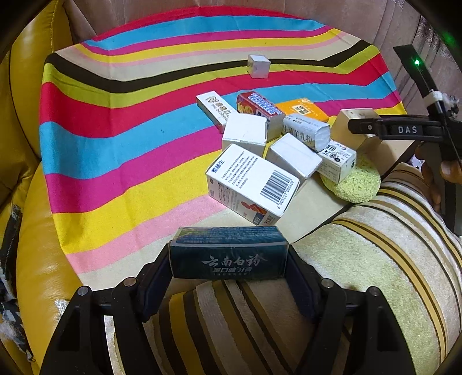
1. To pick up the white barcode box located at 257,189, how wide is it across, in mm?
65 mm.
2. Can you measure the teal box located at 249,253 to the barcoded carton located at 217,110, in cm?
18.2 cm.
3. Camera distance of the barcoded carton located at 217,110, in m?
0.204 m.
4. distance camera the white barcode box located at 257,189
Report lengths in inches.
5.0 in.
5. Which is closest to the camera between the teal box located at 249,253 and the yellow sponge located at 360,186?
The teal box.
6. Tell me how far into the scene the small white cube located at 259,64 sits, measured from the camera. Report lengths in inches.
10.0 in.
